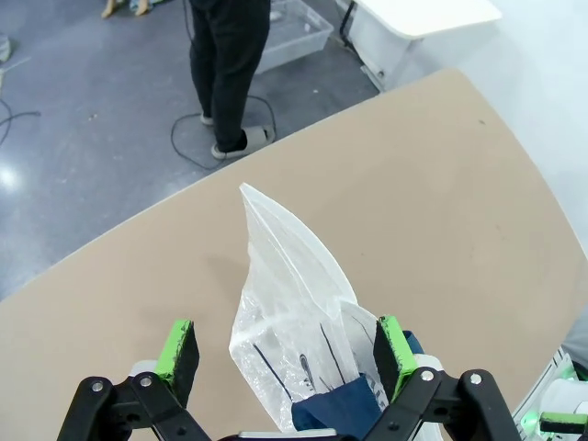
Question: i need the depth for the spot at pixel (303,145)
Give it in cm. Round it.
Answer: 49 cm

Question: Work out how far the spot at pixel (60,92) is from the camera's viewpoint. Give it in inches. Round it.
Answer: 59 in

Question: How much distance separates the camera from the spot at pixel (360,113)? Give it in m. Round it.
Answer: 0.53 m

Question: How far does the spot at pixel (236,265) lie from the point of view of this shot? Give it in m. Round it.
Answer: 0.42 m

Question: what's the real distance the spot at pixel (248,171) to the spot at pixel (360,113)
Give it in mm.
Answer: 220 mm

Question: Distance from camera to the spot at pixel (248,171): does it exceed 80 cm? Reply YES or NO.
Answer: NO

